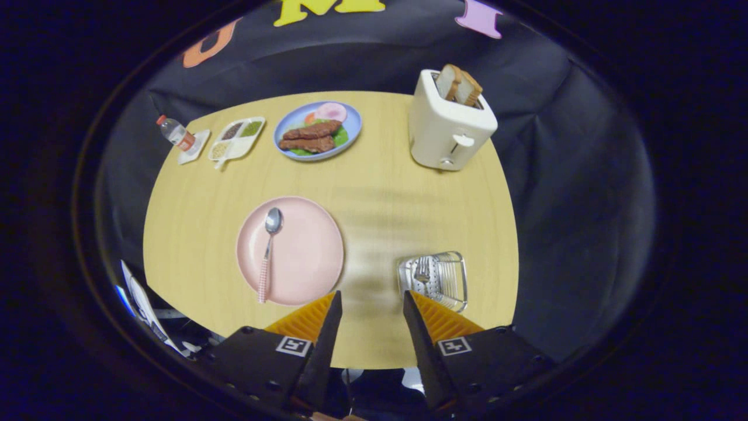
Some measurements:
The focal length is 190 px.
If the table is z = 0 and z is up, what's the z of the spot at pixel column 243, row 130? 0.028 metres
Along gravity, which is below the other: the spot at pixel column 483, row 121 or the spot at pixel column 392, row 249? the spot at pixel column 392, row 249
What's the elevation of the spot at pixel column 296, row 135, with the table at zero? 0.042 metres
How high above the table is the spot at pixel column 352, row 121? 0.020 metres
